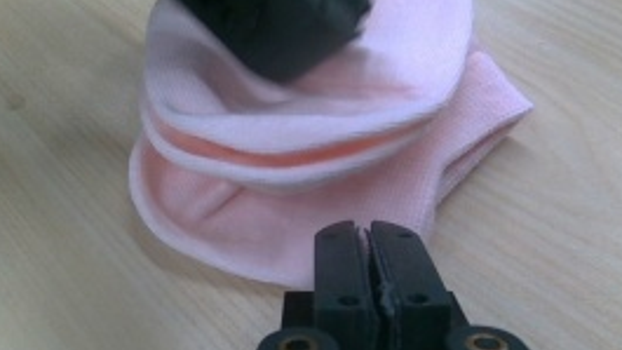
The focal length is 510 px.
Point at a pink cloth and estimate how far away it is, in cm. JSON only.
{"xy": [268, 160], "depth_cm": 9.9}
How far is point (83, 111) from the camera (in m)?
0.148
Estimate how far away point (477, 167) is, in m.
0.131
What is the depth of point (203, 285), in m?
0.118
